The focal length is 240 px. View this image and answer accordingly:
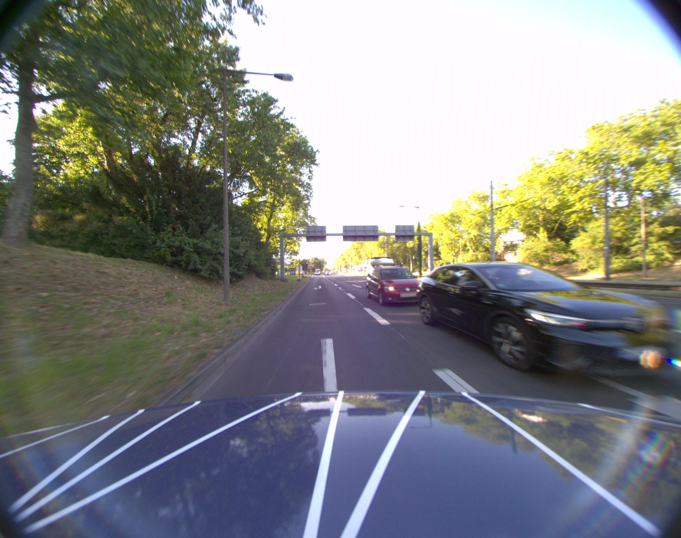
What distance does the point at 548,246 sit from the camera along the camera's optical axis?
42.0 m

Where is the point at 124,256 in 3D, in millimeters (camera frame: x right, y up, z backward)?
(-9583, 656, -10521)

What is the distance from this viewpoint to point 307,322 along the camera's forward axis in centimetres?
770

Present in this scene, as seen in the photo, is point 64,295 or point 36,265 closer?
point 64,295

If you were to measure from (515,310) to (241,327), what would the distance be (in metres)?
6.21

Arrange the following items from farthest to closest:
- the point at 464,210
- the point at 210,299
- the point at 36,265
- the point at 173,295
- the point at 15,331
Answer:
the point at 464,210
the point at 210,299
the point at 173,295
the point at 36,265
the point at 15,331

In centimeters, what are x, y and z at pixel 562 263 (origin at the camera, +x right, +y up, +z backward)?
(3744, 130, -4066)

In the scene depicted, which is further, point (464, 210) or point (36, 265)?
point (464, 210)

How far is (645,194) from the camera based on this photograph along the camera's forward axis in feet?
106

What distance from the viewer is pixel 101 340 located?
16.0 feet

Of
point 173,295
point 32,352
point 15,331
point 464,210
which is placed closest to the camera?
point 32,352

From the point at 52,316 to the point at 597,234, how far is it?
48084 millimetres

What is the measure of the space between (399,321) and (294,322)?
3.48 metres

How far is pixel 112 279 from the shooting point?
747cm

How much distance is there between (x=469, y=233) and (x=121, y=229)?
6497cm

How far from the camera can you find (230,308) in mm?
9633

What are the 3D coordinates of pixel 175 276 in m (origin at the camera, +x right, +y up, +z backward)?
(-7.67, -0.22, -11.02)

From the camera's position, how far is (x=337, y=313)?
9.12 m

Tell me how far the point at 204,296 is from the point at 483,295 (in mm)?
10300

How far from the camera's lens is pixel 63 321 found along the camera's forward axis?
195 inches

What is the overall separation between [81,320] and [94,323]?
216mm

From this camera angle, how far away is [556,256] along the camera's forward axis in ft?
133
